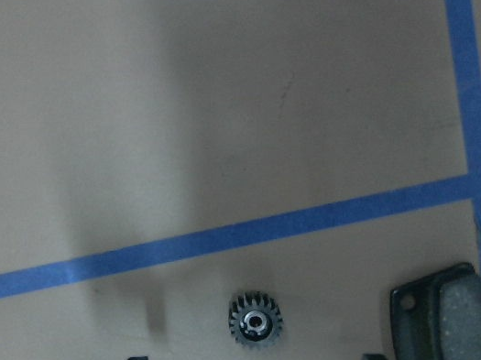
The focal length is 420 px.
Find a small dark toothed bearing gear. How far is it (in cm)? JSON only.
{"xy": [256, 321], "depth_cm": 17.4}
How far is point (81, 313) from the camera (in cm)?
17.7
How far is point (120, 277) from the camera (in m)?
0.175
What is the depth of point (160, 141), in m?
0.166
